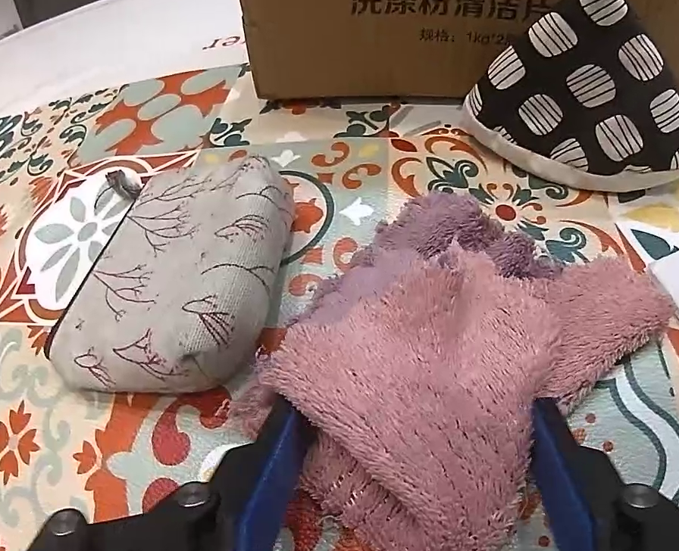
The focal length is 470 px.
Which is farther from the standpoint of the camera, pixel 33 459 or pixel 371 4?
pixel 371 4

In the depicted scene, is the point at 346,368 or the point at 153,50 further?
the point at 153,50

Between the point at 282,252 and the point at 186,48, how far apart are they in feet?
0.789

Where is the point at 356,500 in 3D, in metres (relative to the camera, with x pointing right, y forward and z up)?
(0.003, 0.099, -0.052)

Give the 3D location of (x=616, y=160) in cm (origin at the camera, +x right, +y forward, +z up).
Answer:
(10.6, 15.5, 4.6)

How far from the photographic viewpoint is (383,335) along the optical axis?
114 mm

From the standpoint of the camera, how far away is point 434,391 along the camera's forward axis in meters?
0.103

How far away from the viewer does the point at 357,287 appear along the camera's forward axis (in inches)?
5.22

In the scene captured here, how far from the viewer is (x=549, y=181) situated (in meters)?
0.178

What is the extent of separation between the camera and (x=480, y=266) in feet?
0.448

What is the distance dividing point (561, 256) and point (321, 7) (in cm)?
14.5

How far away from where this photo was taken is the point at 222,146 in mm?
216

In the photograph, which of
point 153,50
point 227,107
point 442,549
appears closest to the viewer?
point 442,549

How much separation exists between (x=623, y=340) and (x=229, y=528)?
11.8 cm

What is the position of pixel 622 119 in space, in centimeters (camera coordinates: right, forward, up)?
(10.4, 14.5, 6.1)

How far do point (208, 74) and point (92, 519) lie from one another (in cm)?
25.1

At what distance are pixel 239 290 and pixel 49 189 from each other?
169 millimetres

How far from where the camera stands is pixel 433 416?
99mm

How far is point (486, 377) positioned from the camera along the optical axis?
108 mm

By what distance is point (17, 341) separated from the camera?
16.0 centimetres

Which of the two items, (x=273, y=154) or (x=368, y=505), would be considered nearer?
(x=368, y=505)

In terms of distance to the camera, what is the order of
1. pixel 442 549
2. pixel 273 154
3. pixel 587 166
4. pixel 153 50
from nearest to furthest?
pixel 442 549, pixel 587 166, pixel 273 154, pixel 153 50
